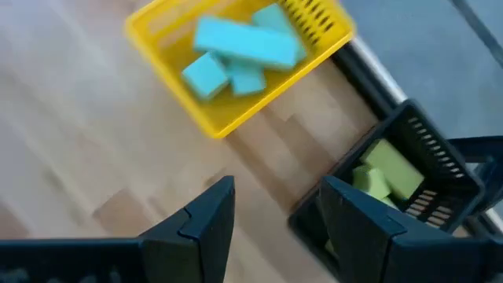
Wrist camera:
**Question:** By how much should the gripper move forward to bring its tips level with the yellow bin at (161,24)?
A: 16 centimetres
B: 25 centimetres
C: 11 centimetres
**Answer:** A

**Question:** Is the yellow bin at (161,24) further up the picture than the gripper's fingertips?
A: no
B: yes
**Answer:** B

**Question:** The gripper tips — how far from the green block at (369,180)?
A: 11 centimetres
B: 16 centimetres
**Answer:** B

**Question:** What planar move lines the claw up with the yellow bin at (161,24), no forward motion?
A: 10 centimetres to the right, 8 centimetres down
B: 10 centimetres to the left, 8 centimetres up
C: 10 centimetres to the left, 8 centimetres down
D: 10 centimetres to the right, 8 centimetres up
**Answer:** B

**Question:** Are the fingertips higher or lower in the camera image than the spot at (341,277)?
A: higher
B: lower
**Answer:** A

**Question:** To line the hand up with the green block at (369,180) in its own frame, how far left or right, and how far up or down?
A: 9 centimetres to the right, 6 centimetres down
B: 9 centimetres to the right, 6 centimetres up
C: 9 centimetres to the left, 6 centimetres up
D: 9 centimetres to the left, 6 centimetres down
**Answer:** A

